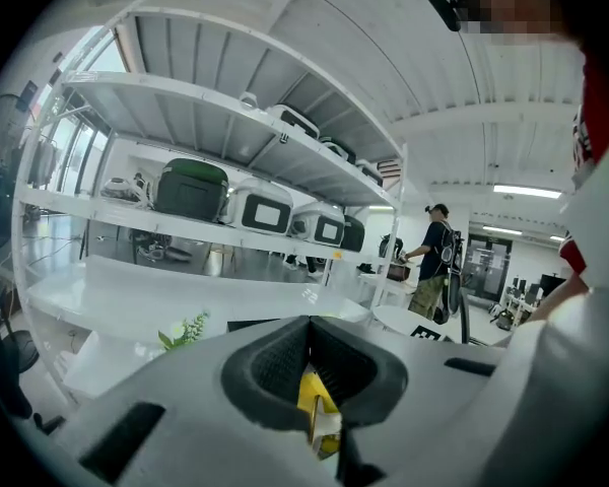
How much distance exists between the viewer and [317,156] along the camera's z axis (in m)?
0.611

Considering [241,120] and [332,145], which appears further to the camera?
[332,145]

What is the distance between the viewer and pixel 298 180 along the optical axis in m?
1.050

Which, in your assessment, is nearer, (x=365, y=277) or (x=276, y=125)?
(x=276, y=125)

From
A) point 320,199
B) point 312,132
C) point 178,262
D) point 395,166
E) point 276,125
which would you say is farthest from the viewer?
point 395,166

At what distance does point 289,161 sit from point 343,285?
4.124ft

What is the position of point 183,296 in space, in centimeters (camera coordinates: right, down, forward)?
(-61.0, 26.9, 63.5)

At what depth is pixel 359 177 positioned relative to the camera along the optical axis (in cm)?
72.8

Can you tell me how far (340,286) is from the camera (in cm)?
153.0

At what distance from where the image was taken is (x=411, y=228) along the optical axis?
4.119 metres

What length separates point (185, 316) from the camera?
1.684 ft

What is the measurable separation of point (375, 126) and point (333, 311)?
1.240m

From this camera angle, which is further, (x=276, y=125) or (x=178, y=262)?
(x=178, y=262)

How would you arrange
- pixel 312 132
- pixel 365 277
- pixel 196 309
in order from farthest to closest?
pixel 365 277
pixel 312 132
pixel 196 309

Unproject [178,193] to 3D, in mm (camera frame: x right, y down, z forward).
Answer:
(-499, -196, 491)

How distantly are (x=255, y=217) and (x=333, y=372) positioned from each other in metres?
0.656

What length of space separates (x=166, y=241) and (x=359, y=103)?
10.497ft

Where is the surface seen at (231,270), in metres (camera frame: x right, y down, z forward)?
(-1.222, 0.455, 2.431)

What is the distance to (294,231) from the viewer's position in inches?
37.12

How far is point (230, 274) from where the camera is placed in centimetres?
225.8

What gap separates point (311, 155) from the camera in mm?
620

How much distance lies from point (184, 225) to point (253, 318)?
0.522 metres

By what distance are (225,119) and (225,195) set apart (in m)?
0.319
